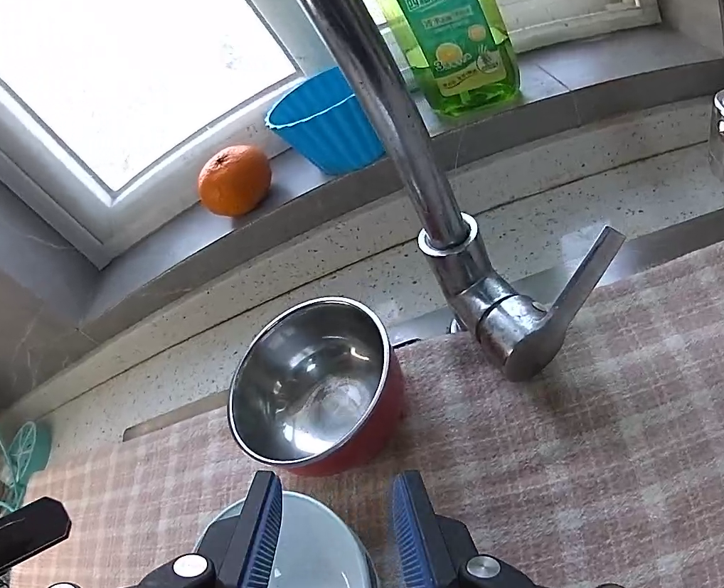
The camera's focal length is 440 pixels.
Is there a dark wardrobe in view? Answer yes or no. No
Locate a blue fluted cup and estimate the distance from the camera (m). x=327, y=121, 0.326 m
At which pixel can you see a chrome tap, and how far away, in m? x=405, y=125, 0.188 m
